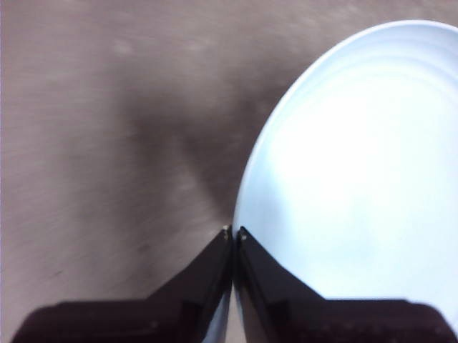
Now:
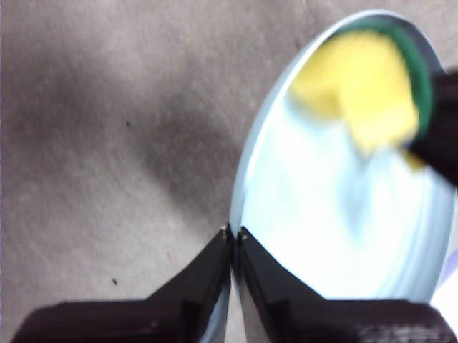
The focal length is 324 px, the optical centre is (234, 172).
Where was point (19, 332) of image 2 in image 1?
on the gripper
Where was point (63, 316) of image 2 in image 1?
on the gripper
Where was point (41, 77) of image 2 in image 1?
[227, 141]
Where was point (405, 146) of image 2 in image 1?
out of view
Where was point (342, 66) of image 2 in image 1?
out of view
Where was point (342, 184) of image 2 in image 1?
out of view
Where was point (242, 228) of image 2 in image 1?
on the gripper
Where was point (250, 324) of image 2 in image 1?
on the gripper
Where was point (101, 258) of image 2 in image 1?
hidden
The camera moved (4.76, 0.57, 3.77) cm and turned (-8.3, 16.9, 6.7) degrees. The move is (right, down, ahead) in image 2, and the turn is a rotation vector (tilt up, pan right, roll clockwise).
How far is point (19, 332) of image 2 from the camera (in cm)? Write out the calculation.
In image 1: it moves with the camera, so can't triangulate
Estimated depth ≈ 5.3 cm
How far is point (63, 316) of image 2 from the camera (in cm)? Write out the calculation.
In image 1: it moves with the camera, so can't triangulate
Estimated depth ≈ 5.4 cm
